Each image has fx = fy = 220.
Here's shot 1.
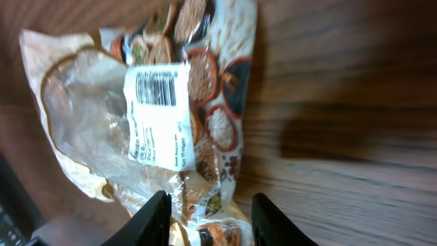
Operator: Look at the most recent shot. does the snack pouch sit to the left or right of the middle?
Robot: left
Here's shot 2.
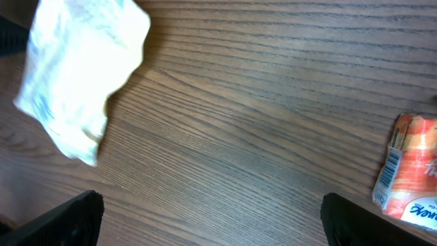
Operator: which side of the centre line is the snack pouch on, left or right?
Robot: right
